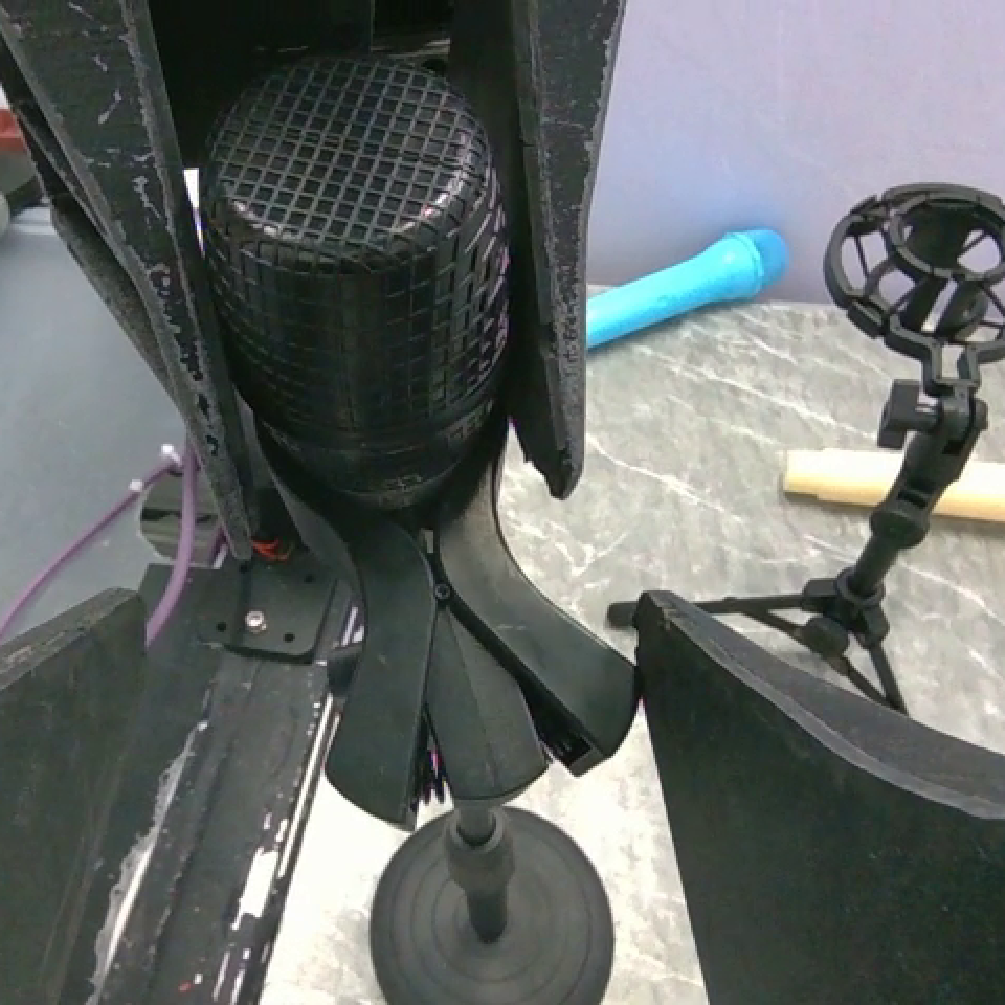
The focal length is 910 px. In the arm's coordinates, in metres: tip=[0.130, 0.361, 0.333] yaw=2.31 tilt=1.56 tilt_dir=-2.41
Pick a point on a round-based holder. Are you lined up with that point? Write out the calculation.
Round-based holder: pixel (543, 964)
Going straight down, the gripper lands at: (386, 620)
Offset right in the image ≈ 0.049 m
Offset up in the image ≈ 0.019 m, after correcting for the viewing angle (in raw pixels, the point is below the landing spot)
Image right, in the arm's axes = (cos(yaw), sin(yaw)) = (cos(2.31), sin(2.31)) = (-0.674, 0.739)
Image up, in the arm's axes = (-sin(yaw), cos(yaw)) = (-0.739, -0.674)
Move = offset right * image right + offset up * image up = 0.049 * (-0.674, 0.739) + 0.019 * (-0.739, -0.674) = (-0.047, 0.023) m
Target = tip + move = (0.130, 0.361) + (-0.047, 0.023) = (0.083, 0.384) m
Distance to move = sqrt((-0.047)^2 + 0.023^2) = 0.052 m
Lined up (within 0.02 m)? 0.052 >= 0.02, so no
